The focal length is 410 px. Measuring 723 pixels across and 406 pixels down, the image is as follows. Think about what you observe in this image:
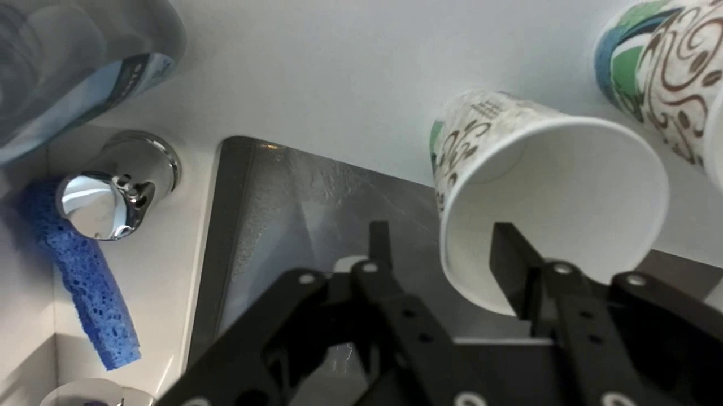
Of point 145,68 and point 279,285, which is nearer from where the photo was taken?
point 279,285

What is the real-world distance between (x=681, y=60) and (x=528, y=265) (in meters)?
0.110

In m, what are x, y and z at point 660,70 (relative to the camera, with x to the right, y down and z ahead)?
(0.125, -0.057, 0.175)

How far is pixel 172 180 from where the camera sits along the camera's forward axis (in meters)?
0.259

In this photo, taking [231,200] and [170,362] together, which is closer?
[231,200]

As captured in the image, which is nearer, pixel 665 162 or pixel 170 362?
pixel 665 162

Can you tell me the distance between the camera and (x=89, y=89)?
0.145 metres

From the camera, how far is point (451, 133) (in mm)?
203

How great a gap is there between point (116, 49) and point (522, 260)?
0.538 feet

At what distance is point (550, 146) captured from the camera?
23.3 cm

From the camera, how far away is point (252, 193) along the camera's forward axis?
0.286m

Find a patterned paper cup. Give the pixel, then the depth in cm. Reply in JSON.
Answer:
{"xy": [486, 133], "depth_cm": 16.5}

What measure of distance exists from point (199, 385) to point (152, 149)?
20.4cm

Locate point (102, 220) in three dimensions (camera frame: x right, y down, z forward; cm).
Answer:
(-13.6, 0.8, 21.5)

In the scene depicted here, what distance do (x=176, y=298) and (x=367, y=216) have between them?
163 millimetres

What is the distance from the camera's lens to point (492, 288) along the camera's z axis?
18.5 cm

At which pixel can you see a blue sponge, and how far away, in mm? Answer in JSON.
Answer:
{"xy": [91, 281], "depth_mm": 239}

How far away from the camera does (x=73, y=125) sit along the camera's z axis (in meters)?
0.159

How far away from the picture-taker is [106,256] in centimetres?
30.0
